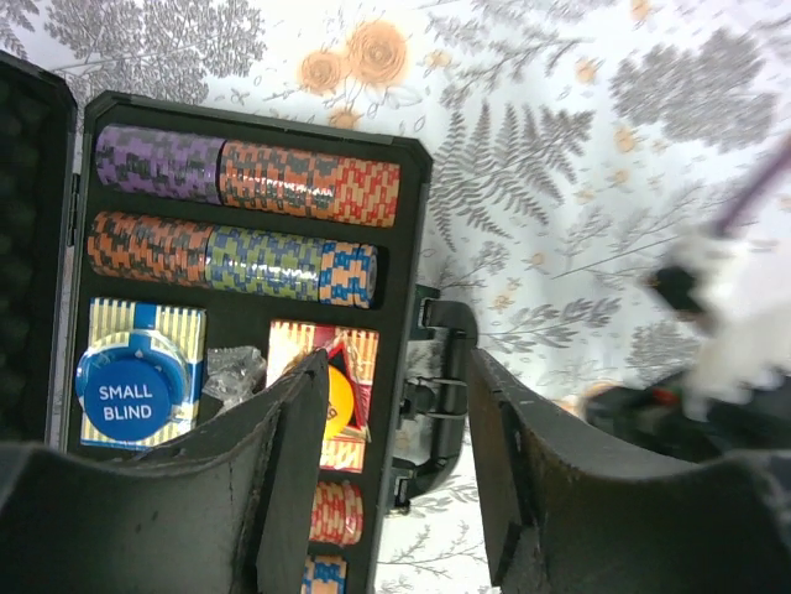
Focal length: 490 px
| the open-lidded case at (53, 204) left/right of gripper | left |
| fingertip-to-lid at (37, 102) lateral offset | 19.7 centimetres to the left |
| forward reach from the jaw tips to the lid at (37, 102) | 17.0 centimetres |
| the open-lidded case at (53, 204) depth along approach from the jaw tips | 14.2 centimetres |
